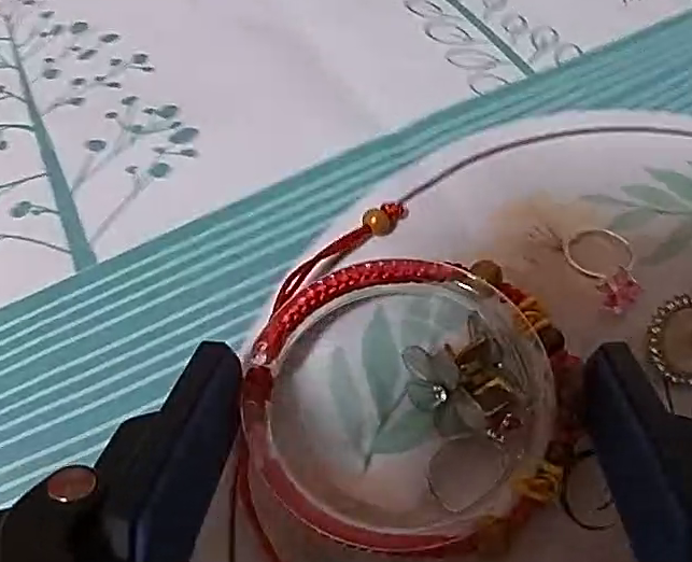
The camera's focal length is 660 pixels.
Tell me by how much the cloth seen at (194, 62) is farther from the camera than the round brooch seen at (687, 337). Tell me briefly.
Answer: Just about 0.05 m.
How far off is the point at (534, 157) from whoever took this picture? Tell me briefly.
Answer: 0.16 m from the camera.
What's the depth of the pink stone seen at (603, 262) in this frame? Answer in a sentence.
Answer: The camera is 0.14 m from the pink stone seen at (603, 262).
